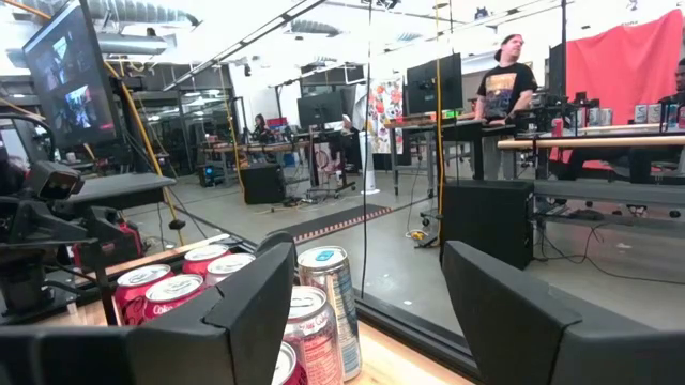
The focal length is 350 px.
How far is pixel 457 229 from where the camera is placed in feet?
7.776

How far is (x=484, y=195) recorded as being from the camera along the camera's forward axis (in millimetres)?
2249

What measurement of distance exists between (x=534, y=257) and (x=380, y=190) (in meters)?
2.633

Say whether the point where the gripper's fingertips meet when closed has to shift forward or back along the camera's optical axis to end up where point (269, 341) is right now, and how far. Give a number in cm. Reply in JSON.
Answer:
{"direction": "back", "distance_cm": 2.7}

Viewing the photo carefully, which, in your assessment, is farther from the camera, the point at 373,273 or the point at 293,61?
the point at 293,61

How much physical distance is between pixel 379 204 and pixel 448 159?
1190 millimetres

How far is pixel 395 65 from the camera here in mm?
5410

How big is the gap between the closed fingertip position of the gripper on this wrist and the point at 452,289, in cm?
2.5

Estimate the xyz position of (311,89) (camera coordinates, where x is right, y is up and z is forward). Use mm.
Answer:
(-445, 1656, 5455)

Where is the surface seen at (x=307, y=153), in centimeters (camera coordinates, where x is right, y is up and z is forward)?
(-47.8, 60.3, 510.3)

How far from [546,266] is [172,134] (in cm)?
517.2

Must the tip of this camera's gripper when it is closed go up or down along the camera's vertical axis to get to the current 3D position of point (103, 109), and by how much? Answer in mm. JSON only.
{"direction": "up", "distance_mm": 257}

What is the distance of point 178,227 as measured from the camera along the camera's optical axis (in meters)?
1.392

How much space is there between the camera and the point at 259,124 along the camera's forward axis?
5270mm

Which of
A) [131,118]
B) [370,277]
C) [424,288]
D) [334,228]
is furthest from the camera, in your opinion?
[334,228]

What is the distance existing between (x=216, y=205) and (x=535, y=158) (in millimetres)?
4011

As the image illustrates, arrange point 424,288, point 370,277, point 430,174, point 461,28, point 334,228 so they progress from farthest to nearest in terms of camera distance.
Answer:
1. point 461,28
2. point 430,174
3. point 334,228
4. point 370,277
5. point 424,288

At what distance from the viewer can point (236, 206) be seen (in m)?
4.804

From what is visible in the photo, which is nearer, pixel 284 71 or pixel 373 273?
pixel 373 273

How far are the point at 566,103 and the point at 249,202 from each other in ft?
12.734

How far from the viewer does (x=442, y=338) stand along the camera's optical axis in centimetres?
39.1

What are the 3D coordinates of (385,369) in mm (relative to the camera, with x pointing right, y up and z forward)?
(49, -189, 373)

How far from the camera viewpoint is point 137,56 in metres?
4.812

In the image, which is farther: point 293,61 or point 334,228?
point 293,61

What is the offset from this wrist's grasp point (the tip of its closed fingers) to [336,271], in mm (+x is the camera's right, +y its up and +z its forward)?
(-14, -56, 231)

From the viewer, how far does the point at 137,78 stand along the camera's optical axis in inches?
49.53

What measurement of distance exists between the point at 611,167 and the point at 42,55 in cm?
320.8
